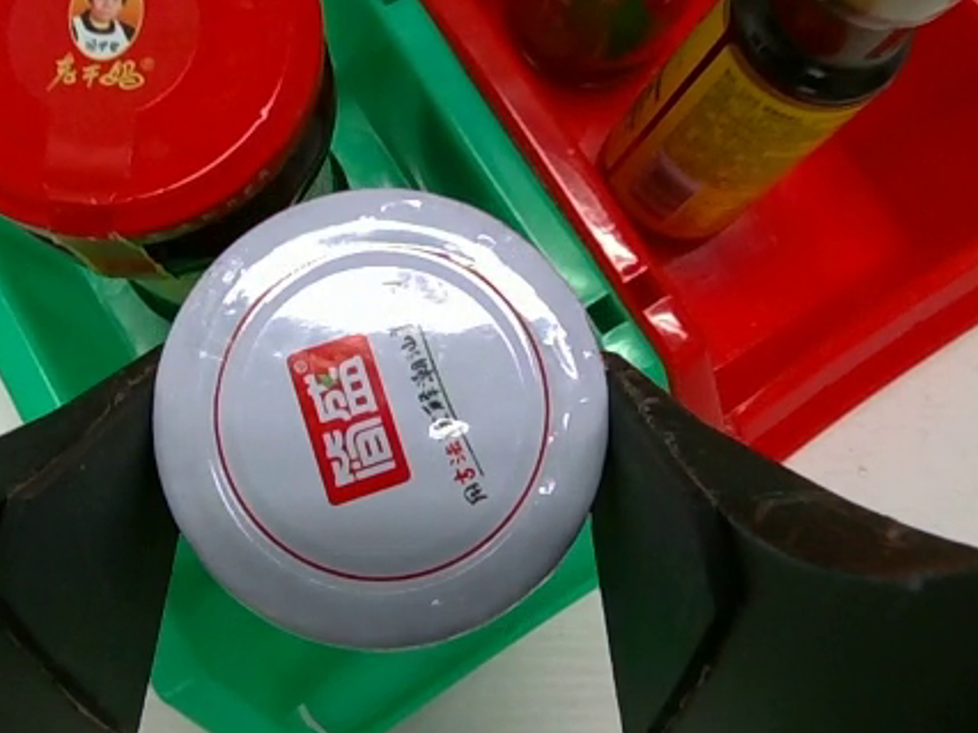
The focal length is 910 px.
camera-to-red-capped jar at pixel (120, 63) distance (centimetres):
13.9
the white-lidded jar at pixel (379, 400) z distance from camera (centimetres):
12.0
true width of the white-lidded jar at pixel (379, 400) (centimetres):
6.0
